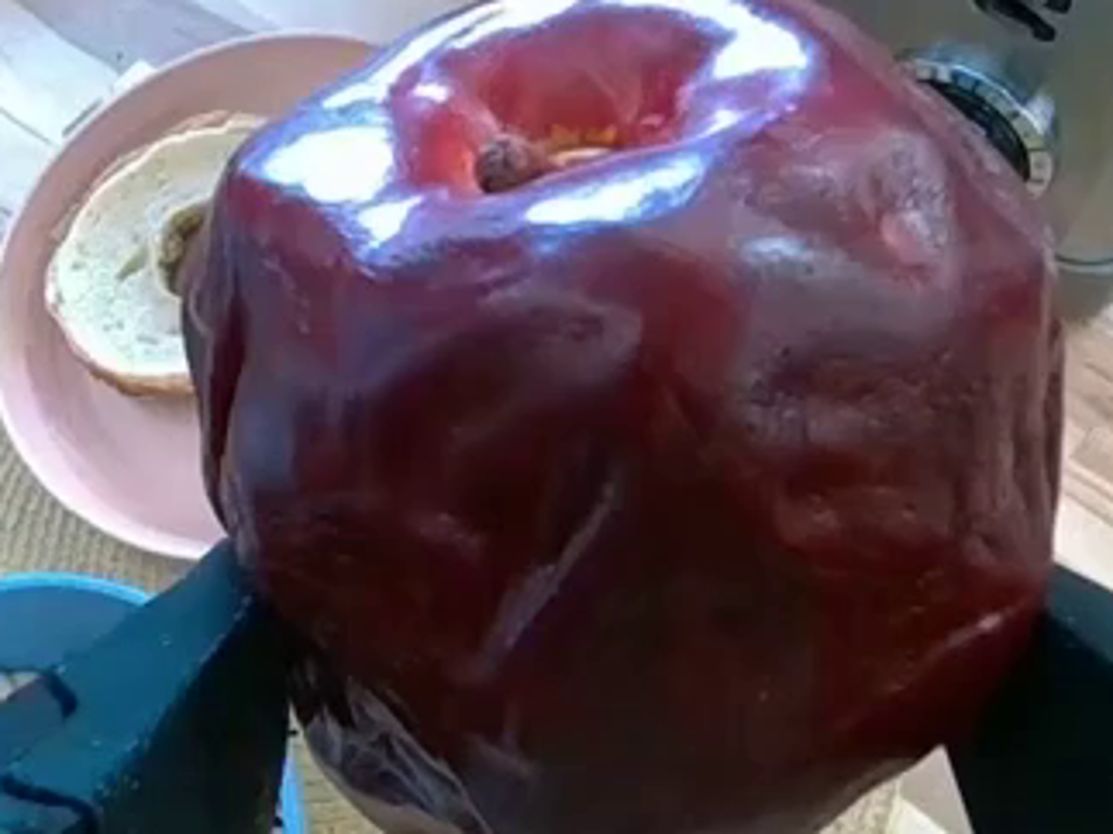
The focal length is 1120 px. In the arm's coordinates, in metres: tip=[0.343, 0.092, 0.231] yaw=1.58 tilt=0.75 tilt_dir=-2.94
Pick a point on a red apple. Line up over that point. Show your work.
Red apple: at (632, 422)
Where the gripper would land: (604, 581)
Error right in the image ≈ 0.006 m
Error up in the image ≈ 0.000 m
Image right, in the arm's axes = (cos(yaw), sin(yaw)) = (cos(1.58), sin(1.58)) = (-0.009, 1.000)
Image up, in the arm's axes = (-sin(yaw), cos(yaw)) = (-1.000, -0.009)
Move = error right × image right + error up × image up = 0.006 × (-0.009, 1.000) + 0.000 × (-1.000, -0.009) = (0.000, 0.006) m
Target = tip + move = (0.343, 0.092) + (0.000, 0.006) = (0.343, 0.098) m
Length of the move = √(0.000² + 0.006²) = 0.006 m
Already lined up (within 0.02 m)? 0.006 < 0.02, so yes
